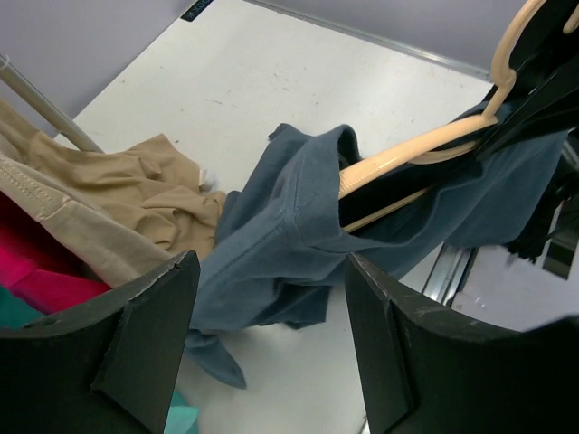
How far are you from the t-shirt near (x=271, y=244)? Measure from the fingertips. Roughly is fine. 6 cm
